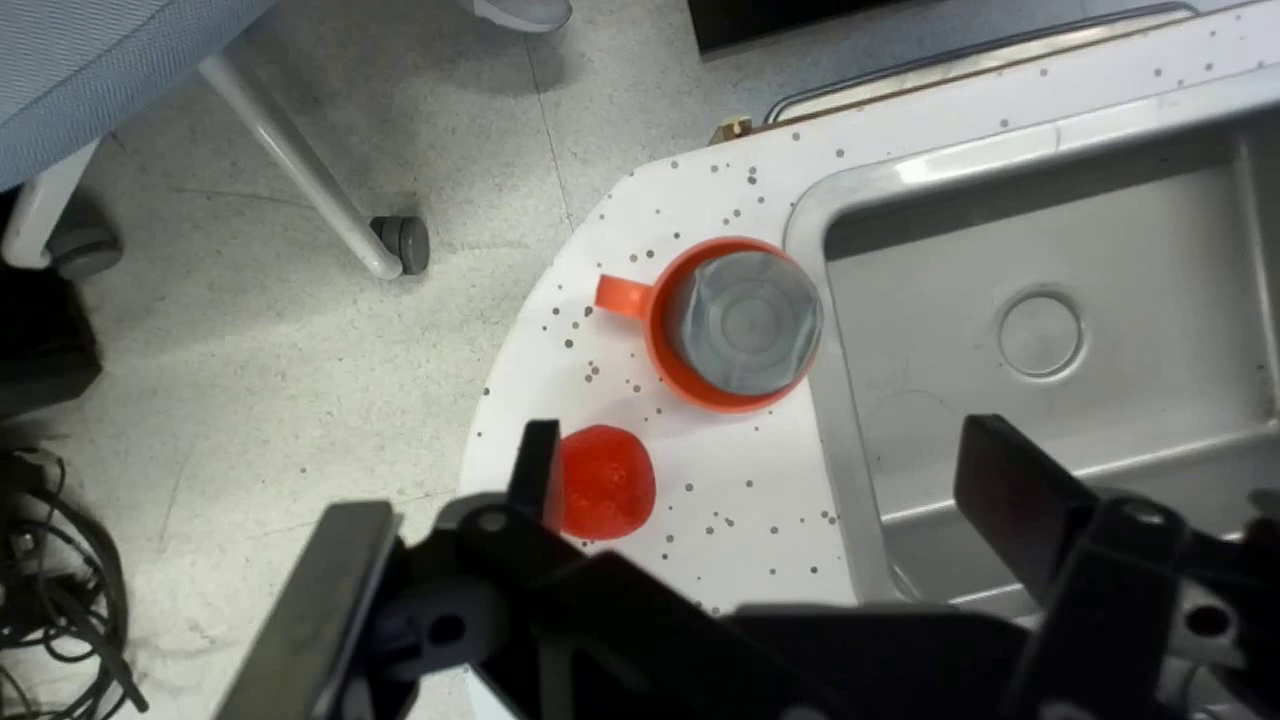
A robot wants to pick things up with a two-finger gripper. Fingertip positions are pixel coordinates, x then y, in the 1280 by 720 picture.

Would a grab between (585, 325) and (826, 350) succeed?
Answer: Yes

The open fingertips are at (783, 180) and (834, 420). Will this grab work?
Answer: No

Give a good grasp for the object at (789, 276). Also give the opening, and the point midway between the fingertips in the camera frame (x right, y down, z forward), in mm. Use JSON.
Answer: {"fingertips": [[670, 426], [755, 204]], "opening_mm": 80, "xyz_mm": [25, -14, 247]}

